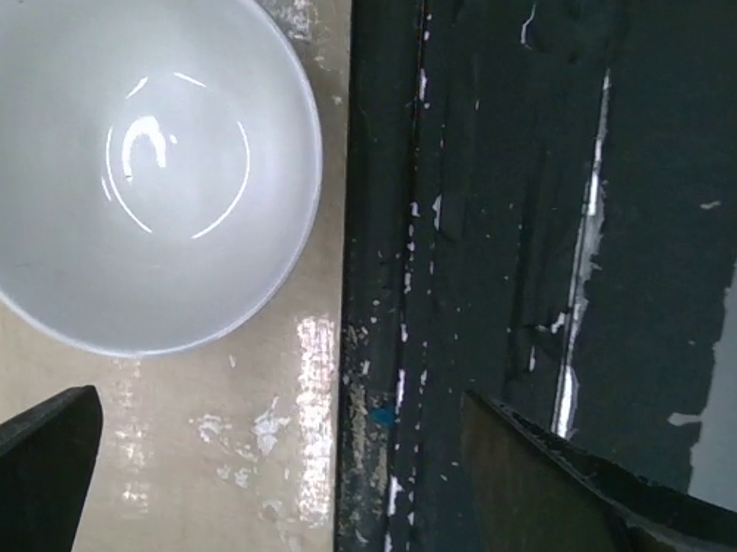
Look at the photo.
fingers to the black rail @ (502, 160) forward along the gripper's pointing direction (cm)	10.2
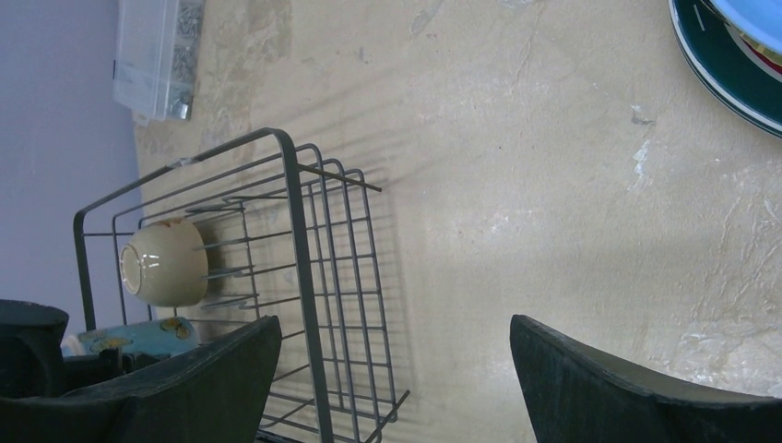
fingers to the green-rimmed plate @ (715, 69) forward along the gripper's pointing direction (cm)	9.6
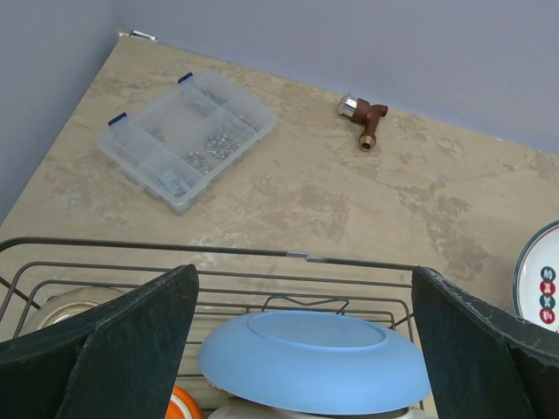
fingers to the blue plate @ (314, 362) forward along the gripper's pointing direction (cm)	1.3
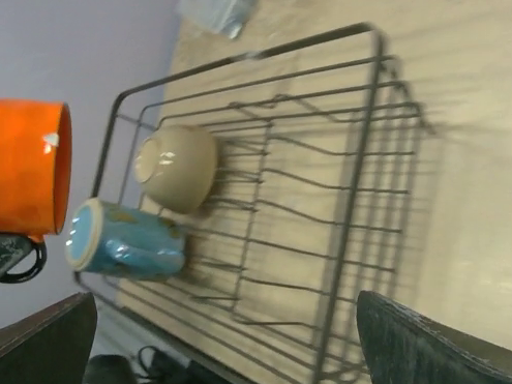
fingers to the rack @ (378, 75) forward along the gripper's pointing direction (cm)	16.5
